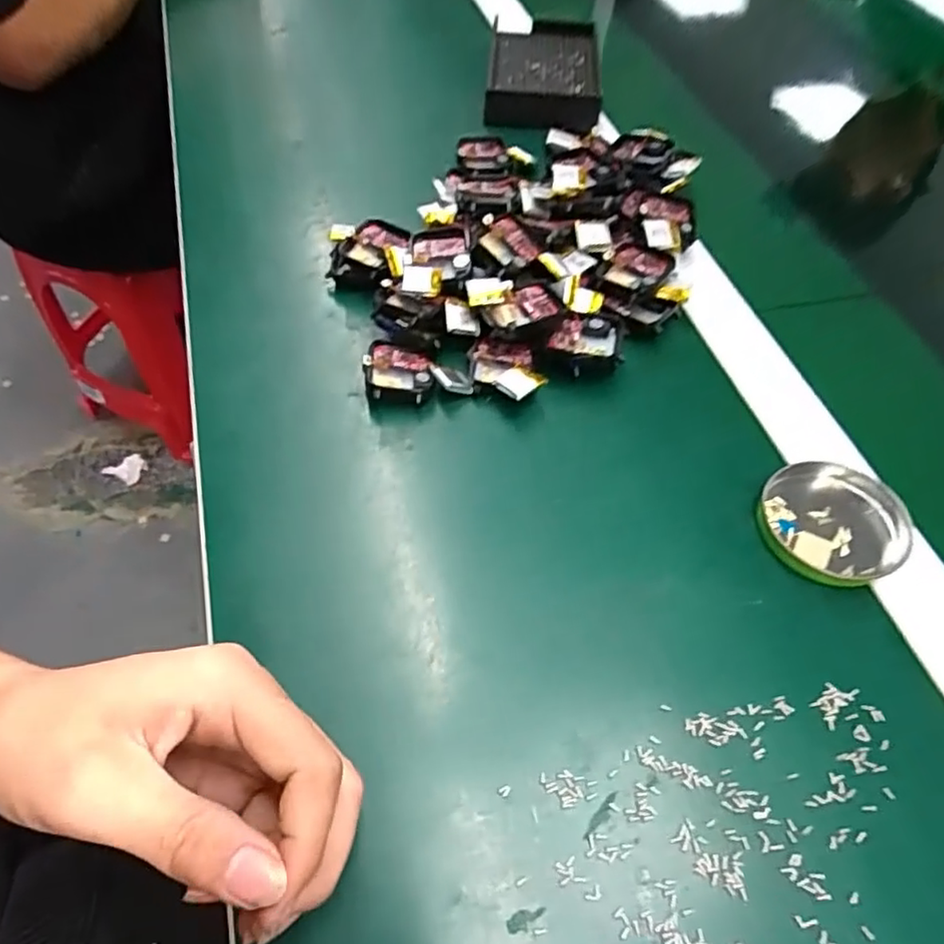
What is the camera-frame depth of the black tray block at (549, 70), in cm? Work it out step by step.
Edge pixels: (486, 78), (601, 78)
Physical size across the line of sight ≈ 9.3 cm
Size in the image = 601 - 486 = 115 px
Focal length ≈ 620 px
Distance = focal length · physical size / size in the image = 620 · 9.3 / 115 = 50.1 cm
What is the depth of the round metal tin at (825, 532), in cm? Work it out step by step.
Edge pixels: (757, 525), (913, 525)
Physical size across the line of sight ≈ 7.5 cm
Size in the image = 913 - 757 = 156 px
Distance = focal length · physical size / size in the image = 620 · 7.5 / 156 = 29.8 cm
